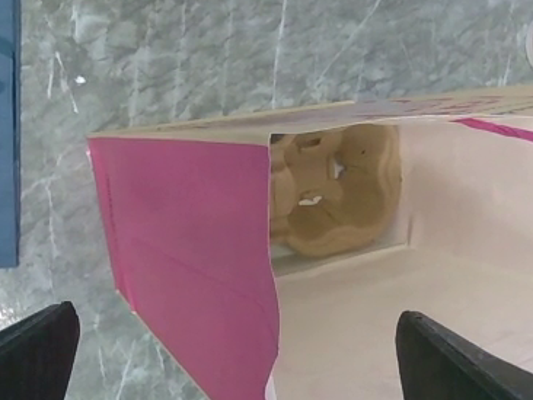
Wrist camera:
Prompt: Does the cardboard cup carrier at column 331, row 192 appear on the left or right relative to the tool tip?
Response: To reach the cardboard cup carrier at column 331, row 192, the hand has to go right.

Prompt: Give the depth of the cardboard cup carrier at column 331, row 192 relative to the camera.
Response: Seen from the camera, the cardboard cup carrier at column 331, row 192 lies at a depth of 455 millimetres.

